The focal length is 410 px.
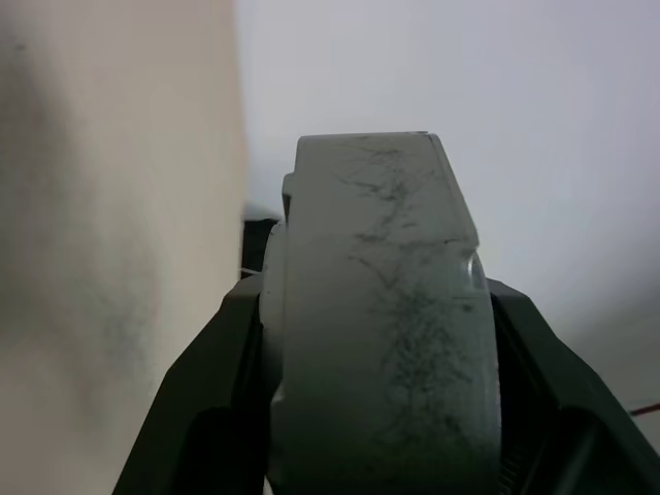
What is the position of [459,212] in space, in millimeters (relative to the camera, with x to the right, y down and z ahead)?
(23, -6, 72)

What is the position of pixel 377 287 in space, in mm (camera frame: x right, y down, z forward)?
(7, 6, 62)

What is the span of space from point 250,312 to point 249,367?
0.44 inches

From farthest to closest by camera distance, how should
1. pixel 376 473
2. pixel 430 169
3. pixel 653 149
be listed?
1. pixel 653 149
2. pixel 430 169
3. pixel 376 473

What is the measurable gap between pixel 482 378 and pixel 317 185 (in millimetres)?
43

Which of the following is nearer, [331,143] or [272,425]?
[272,425]

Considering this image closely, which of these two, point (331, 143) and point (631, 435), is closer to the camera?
point (631, 435)

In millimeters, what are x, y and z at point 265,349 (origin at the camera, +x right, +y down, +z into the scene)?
(-10, 16, 67)

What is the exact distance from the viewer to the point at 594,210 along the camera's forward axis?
850 millimetres

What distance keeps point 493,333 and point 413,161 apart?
3.7 centimetres

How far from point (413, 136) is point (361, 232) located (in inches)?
1.26

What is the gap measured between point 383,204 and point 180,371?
0.04 meters

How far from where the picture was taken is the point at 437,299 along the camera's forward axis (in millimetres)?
61

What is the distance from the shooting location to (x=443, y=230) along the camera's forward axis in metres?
0.07

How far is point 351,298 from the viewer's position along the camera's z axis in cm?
6.1

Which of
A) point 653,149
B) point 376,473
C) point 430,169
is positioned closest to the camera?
point 376,473

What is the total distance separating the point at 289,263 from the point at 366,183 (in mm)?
22

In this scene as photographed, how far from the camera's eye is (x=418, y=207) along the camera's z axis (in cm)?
7.1

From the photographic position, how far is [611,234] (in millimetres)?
884

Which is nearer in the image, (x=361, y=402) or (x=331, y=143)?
(x=361, y=402)

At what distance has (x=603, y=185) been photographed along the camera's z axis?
0.82 metres

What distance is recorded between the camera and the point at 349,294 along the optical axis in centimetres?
6.2

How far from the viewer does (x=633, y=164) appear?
0.79 m
